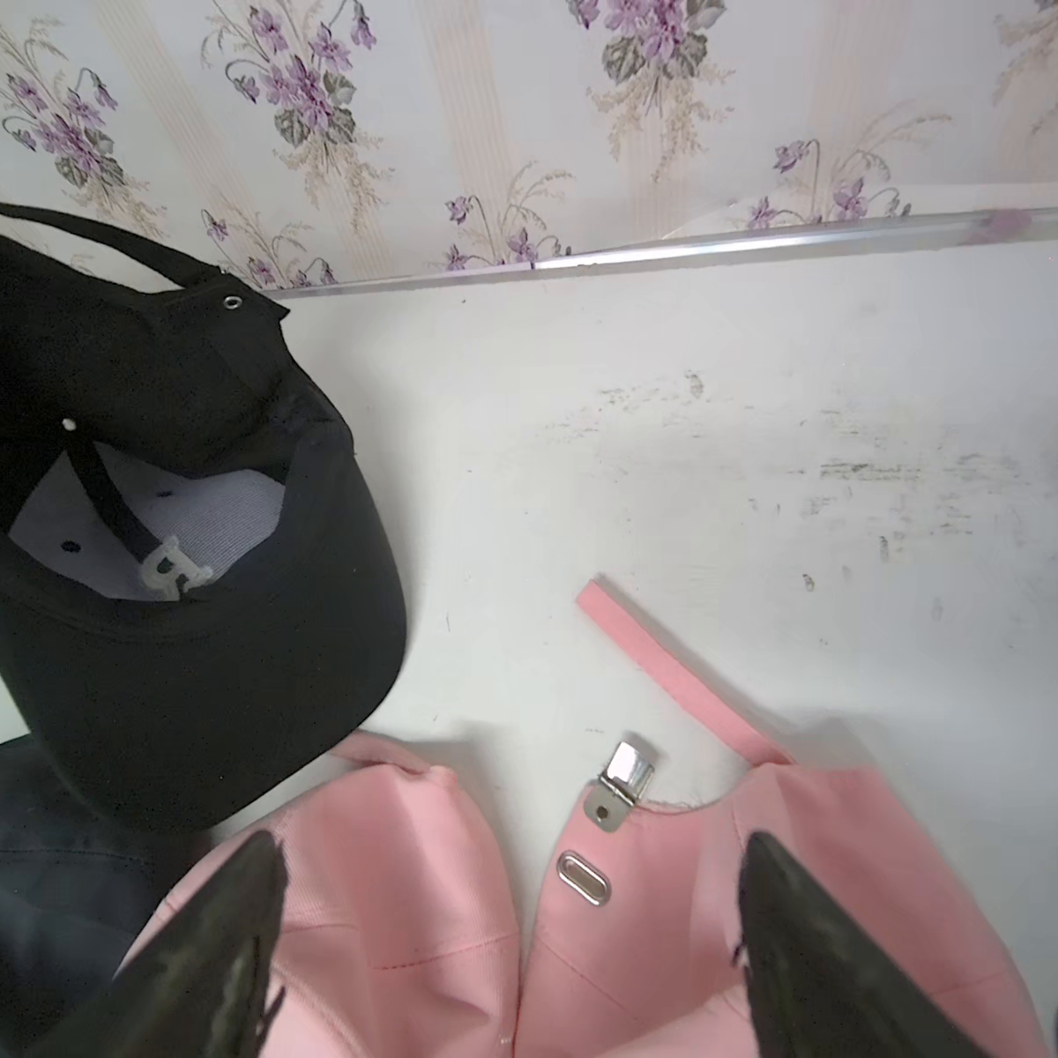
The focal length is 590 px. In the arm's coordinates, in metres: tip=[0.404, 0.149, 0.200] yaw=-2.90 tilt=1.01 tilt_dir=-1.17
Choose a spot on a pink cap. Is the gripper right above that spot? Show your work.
Pink cap: at (654, 960)
Spot straight below the gripper: (610, 883)
Gap right in the picture ≈ 0.016 m
Gap up in the picture ≈ -0.024 m
Picture right, in the arm's axes = (cos(yaw), sin(yaw)) = (cos(-2.90), sin(-2.90)) = (-0.971, -0.239)
Picture up, in the arm's axes = (-sin(yaw), cos(yaw)) = (0.239, -0.971)
Move = gap right · picture right + gap up · picture up = 0.016 · (-0.971, -0.239) + (-0.024) · (0.239, -0.971) = (-0.021, 0.019) m
Goal = tip + move = (0.404, 0.149) + (-0.021, 0.019) = (0.383, 0.168) m
Distance to move = √((-0.021)² + 0.019²) = 0.028 m
Lined up (within 0.02 m)? 0.028 ≥ 0.02, so no
